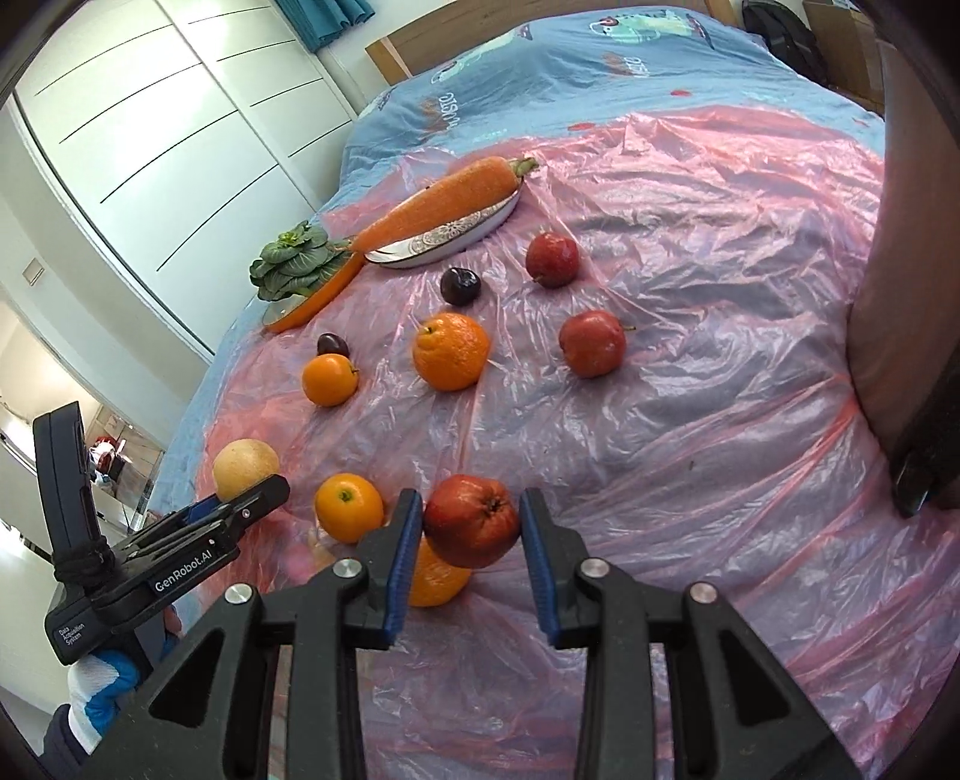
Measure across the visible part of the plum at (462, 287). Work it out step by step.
Physical size ~ 3.0 cm
Edge pixels: (439, 284), (481, 291)
Apparent size = sqrt((481 - 439)**2 + (291 - 284)**2) = 43 px
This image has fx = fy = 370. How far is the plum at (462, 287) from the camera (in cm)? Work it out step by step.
Depth = focal length * physical size / apparent size = 370 * 3.0 / 43 = 25.8 cm
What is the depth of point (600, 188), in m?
0.25
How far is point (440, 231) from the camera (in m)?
0.34
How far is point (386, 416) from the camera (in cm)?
22.1
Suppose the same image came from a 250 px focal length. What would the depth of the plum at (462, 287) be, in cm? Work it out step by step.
Depth = focal length * physical size / apparent size = 250 * 3.0 / 43 = 17.4 cm
